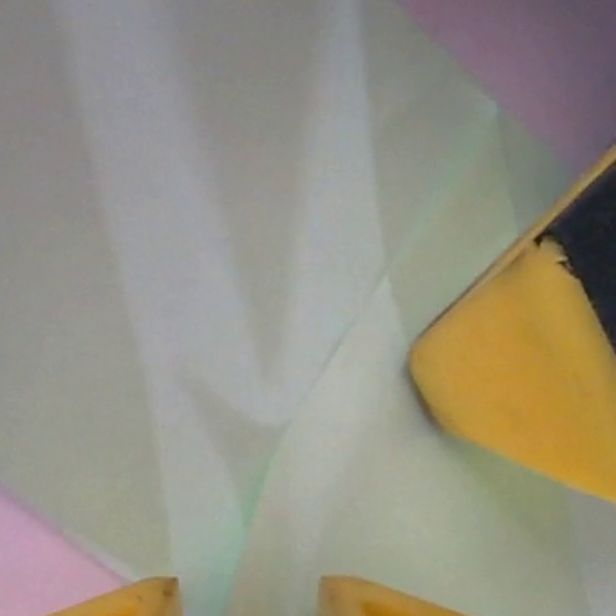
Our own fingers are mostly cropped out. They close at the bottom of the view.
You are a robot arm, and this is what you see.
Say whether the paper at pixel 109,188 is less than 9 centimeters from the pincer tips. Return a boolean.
true
